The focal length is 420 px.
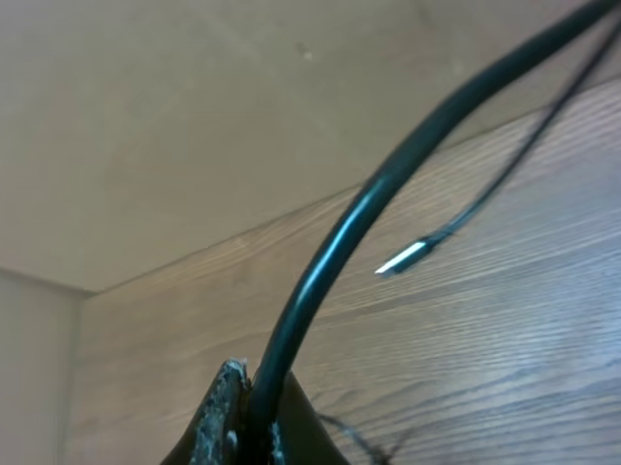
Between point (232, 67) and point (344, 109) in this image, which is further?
point (344, 109)

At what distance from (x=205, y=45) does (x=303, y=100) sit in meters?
0.11

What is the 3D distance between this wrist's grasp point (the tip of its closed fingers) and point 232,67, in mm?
345

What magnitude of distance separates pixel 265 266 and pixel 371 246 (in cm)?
17.3

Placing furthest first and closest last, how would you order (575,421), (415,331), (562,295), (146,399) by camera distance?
(146,399)
(415,331)
(562,295)
(575,421)

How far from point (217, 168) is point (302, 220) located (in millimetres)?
157

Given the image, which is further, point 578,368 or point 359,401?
point 359,401

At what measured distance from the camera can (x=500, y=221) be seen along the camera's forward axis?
461mm

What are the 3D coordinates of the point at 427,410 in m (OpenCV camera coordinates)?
(0.119, 0.183, 0.445)

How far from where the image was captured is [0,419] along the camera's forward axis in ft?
2.37

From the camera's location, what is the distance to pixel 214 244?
70.1cm

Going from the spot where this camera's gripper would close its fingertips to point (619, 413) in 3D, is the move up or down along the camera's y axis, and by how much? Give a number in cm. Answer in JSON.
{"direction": "down", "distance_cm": 11.2}

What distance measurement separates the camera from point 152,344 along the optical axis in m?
0.73

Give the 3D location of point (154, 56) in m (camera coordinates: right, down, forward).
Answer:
(-0.138, -0.156, 0.356)

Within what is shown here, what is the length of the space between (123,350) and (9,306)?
10.44 inches

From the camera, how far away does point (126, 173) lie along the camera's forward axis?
501mm

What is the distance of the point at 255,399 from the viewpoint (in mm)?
73

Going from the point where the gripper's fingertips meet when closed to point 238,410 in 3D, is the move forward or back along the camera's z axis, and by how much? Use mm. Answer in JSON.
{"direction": "back", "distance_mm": 24}

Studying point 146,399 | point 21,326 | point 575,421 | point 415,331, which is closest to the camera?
point 575,421

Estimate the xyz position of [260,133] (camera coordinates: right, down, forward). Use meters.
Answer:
(-0.056, -0.110, 0.463)

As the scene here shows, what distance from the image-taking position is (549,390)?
394 millimetres

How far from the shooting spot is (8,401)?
740 mm

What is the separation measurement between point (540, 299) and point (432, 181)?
0.17 meters

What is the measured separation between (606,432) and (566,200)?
204mm

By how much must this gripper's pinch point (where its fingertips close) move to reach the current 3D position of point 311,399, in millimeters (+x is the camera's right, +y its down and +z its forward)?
(10, 173, 427)

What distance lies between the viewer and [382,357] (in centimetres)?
48.7

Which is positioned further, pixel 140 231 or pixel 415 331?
pixel 140 231
